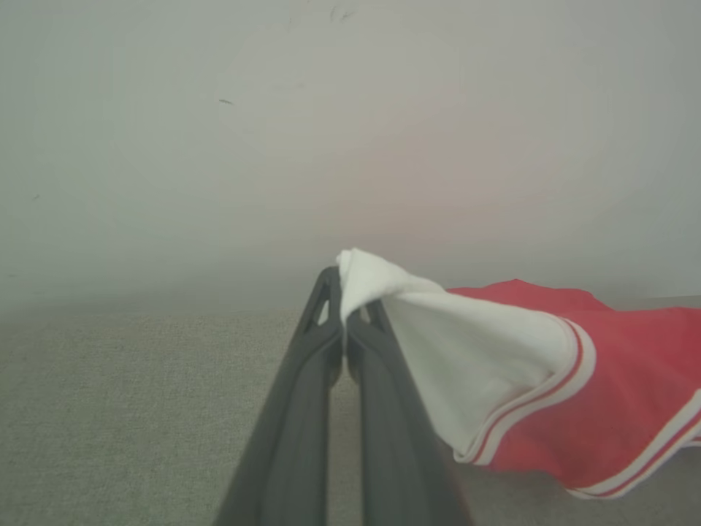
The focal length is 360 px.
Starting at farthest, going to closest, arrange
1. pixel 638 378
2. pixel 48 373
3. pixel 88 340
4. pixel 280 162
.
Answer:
pixel 280 162
pixel 88 340
pixel 48 373
pixel 638 378

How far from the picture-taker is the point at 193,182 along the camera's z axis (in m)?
0.421

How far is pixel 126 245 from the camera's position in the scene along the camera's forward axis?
0.460 metres

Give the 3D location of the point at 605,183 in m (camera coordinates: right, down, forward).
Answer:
(0.360, -0.112, 0.487)

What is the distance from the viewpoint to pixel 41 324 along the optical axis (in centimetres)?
30.5

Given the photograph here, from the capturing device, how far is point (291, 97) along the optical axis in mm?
378

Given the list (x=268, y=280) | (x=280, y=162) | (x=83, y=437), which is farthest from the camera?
(x=268, y=280)

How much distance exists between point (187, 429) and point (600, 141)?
554 mm

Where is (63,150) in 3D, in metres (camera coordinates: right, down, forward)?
(-0.314, -0.124, 0.383)

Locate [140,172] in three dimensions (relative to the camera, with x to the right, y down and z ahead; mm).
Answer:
(-241, -105, 407)

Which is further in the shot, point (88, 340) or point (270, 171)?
point (270, 171)

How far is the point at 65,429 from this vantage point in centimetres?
23.1

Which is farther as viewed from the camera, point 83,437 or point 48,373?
point 48,373

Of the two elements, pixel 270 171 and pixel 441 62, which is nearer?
pixel 441 62

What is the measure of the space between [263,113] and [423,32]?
0.187m

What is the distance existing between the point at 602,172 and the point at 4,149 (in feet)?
2.399

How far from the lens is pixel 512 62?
0.380 m

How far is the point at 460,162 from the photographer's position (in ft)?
1.454

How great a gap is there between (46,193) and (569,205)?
26.66 inches

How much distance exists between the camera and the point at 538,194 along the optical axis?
0.485 m

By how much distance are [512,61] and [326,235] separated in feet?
0.983

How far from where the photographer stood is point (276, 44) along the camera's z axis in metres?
0.347

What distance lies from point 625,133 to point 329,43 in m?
0.396
